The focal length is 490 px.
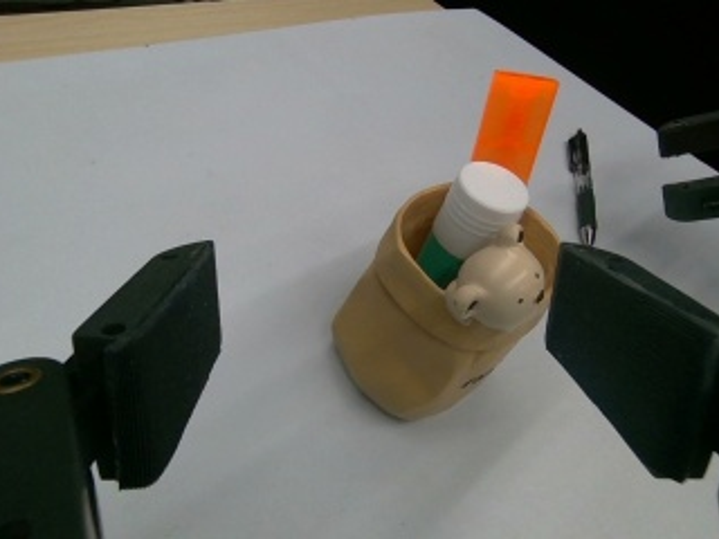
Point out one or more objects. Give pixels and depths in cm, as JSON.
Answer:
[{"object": "pen", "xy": [583, 192], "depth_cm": 35.9}, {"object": "white-capped green stick", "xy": [479, 207], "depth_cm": 16.0}, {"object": "cup", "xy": [416, 346], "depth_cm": 18.6}]

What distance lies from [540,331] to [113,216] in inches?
9.39

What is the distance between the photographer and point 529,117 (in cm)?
18.5

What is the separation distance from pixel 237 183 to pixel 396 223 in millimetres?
141

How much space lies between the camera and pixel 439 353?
183 mm

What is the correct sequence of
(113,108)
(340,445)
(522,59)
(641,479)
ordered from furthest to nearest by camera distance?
(522,59)
(113,108)
(641,479)
(340,445)

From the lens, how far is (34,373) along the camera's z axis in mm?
68

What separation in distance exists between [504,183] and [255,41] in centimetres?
31.0

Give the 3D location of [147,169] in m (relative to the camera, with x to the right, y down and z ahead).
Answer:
(-0.122, -0.057, 0.278)

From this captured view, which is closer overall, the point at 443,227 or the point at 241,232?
the point at 443,227

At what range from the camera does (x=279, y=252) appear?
26.4cm

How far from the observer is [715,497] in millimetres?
235

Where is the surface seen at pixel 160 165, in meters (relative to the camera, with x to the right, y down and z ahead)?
(-0.116, -0.061, 0.283)

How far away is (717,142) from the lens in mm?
310

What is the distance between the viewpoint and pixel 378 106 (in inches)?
14.98

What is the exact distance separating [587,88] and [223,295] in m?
0.45

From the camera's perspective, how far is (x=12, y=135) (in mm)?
269

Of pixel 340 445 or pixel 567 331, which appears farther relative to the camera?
pixel 340 445
